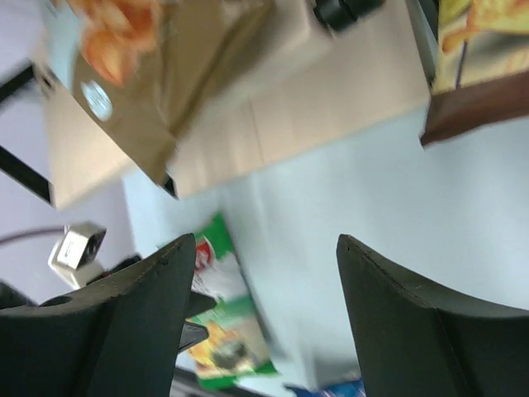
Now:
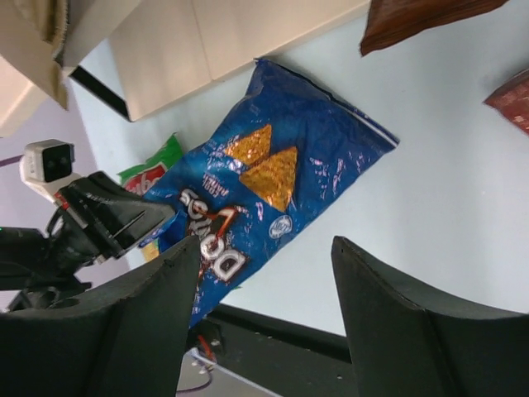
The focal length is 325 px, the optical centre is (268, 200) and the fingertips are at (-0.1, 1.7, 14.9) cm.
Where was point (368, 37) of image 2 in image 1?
[428, 132]
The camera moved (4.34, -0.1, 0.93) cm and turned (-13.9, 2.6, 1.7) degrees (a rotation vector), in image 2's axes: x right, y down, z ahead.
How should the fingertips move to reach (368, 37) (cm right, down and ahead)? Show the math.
In image 1: (428, 132)
Lens distortion: small
Corrected for the turn = (428, 132) rotated by (13.9, -2.6, -1.7) degrees = (420, 41)
Shift in x = 420 − 368 = 52 px
Pixels from centre = 420 − 268 = 152 px
Depth = (focal length × move right − pixels from centre × move ahead) / shift = (325 × 4.34 − 152 × 0.93) / 52 = (1410.5 − 141.36) / 52 = 1269.14 / 52 = 24.4 cm
Right of the camera ≈ 7.6 cm
Down from the camera ≈ -12.4 cm
From the fingertips = (right, down, depth) − fingertips = (7.6, -12.4, 24.4) − (-0.1, 1.7, 14.9) = (7.7, -14.1, 9.5) cm
Is that point where the fingertips would close? no
